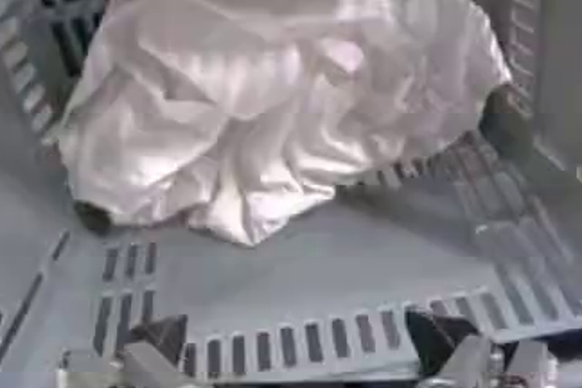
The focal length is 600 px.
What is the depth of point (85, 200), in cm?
41.6
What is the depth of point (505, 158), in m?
0.48
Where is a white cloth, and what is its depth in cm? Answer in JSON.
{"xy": [297, 63], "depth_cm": 36.2}
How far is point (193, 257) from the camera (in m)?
0.43
